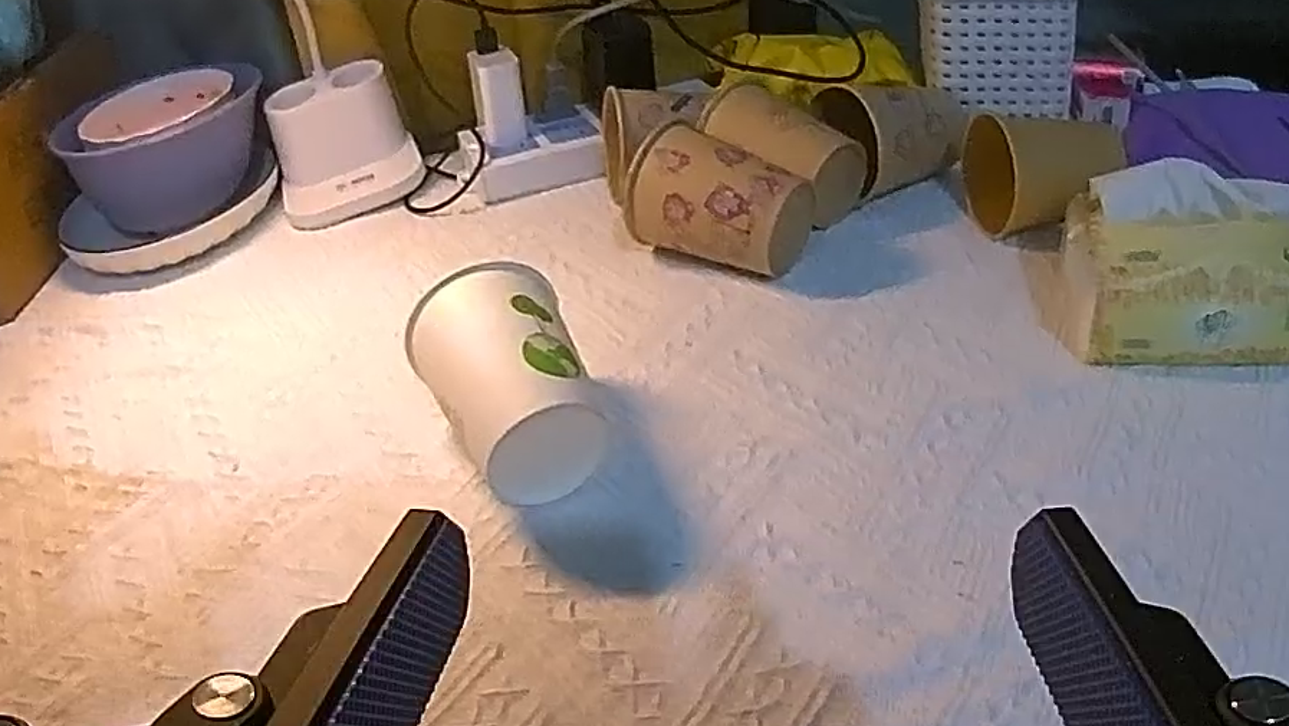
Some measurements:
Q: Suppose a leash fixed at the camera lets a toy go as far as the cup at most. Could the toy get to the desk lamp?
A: No
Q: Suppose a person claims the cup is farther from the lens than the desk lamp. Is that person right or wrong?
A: Wrong
